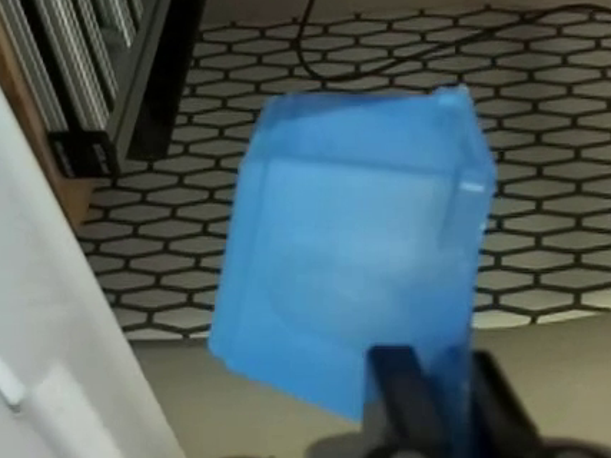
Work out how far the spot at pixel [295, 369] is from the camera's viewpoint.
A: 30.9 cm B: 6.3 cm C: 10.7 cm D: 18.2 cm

D

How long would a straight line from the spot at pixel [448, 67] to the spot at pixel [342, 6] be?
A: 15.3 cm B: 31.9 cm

A

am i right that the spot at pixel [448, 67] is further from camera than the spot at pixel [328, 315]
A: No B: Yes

B

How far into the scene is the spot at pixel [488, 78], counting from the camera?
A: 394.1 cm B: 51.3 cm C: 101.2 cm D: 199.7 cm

C

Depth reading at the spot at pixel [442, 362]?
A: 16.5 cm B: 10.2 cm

A

